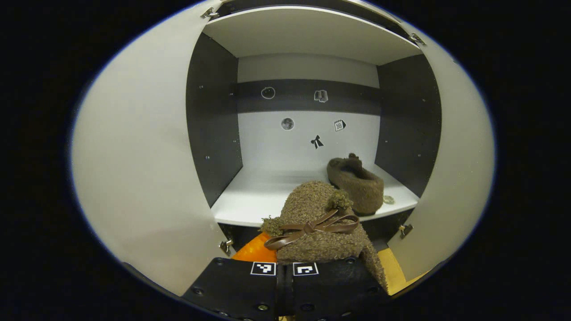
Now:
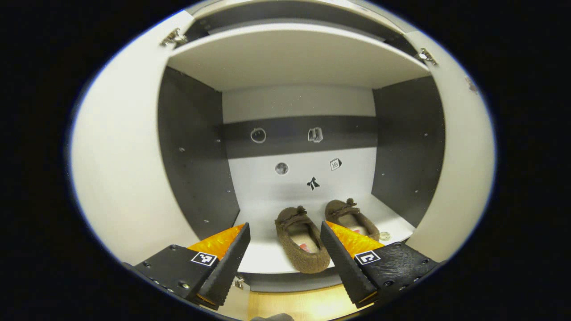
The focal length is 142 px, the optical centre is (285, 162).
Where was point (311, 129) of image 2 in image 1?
[317, 91]
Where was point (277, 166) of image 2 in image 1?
[283, 122]
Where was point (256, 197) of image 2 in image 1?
[260, 152]
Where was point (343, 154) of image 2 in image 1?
[347, 117]
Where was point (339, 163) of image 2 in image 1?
[343, 125]
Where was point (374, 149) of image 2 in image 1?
[377, 117]
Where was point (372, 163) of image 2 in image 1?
[375, 131]
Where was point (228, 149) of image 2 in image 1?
[239, 104]
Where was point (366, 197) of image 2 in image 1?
[370, 165]
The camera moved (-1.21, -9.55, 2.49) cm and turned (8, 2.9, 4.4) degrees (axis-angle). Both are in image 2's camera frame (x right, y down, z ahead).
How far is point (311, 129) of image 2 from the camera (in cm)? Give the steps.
Match in image 1: (317, 91)
Lens distortion: too large to triangulate
Depth ≈ 40.7 cm
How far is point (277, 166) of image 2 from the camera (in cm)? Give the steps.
Match in image 1: (283, 122)
Lens distortion: too large to triangulate
Depth ≈ 42.6 cm
